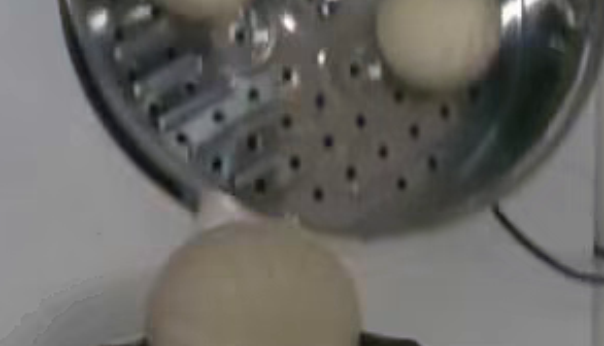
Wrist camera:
Measured in 3D, the distance from the steel steamer at column 545, row 13 to point column 21, row 182 is 14.7 in.
The depth of the steel steamer at column 545, row 13 is 16.2 in.
Point column 143, row 223 sits 20.4 in from the camera.
The distance from the camera to point column 594, row 36 is 14.9 in.
